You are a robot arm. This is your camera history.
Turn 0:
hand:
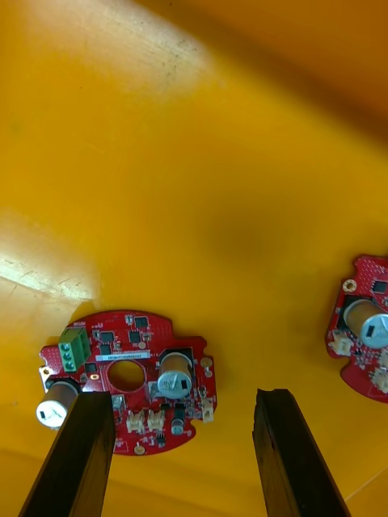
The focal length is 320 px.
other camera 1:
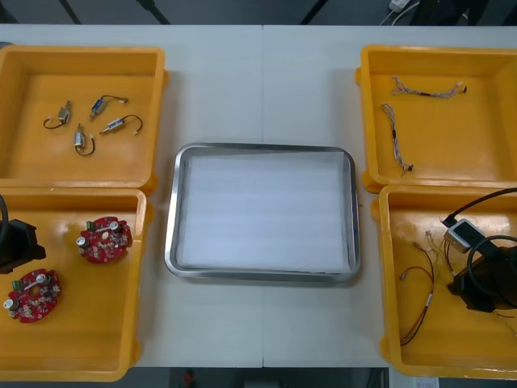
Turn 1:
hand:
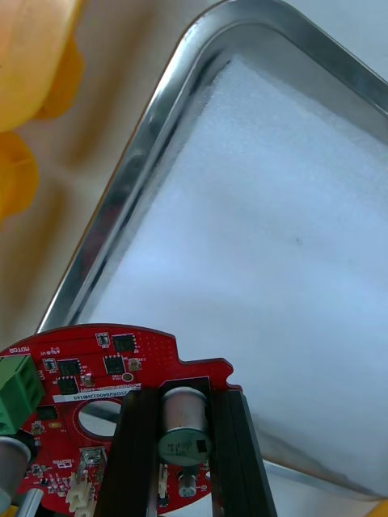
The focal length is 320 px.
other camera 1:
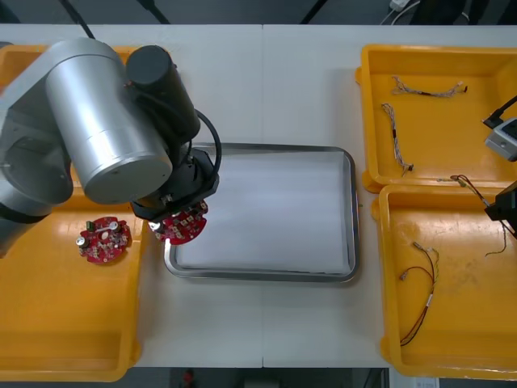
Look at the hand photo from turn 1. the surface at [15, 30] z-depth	104 mm
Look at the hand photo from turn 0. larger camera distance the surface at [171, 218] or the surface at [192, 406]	The surface at [192, 406]
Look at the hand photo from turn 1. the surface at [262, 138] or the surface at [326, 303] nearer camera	The surface at [262, 138]
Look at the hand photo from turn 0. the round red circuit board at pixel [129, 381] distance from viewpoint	170 mm
